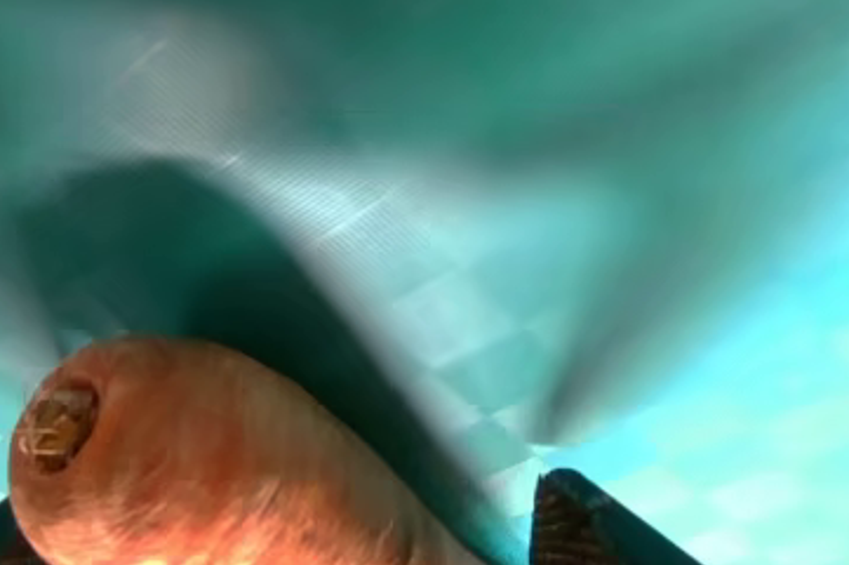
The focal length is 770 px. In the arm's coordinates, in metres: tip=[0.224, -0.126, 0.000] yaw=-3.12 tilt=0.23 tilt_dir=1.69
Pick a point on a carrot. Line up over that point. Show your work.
Carrot: at (205, 500)
Going straight down, the gripper lands at: (312, 498)
Error right in the picture ≈ -0.009 m
Error up in the picture ≈ 0.026 m
Picture right, in the arm's axes = (cos(yaw), sin(yaw)) = (cos(-3.12), sin(-3.12)) = (-1.000, -0.022)
Picture up, in the arm's axes = (-sin(yaw), cos(yaw)) = (0.022, -1.000)
Move = error right · picture right + error up · picture up = -0.009 · (-1.000, -0.022) + 0.026 · (0.022, -1.000) = (0.010, -0.026) m
Target = tip + move = (0.224, -0.126) + (0.010, -0.026) = (0.234, -0.152) m
Length of the move = √(0.010² + (-0.026)²) = 0.028 m
Lined up to begin with (within 0.02 m)? 0.028 ≥ 0.02, so no
